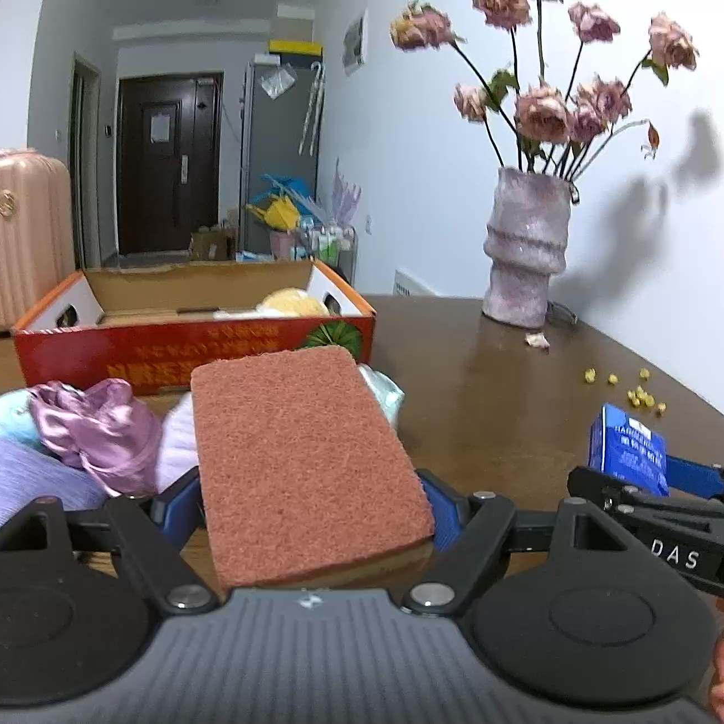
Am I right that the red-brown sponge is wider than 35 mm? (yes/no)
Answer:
Yes
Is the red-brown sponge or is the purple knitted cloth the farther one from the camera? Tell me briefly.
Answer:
The purple knitted cloth, I'd say.
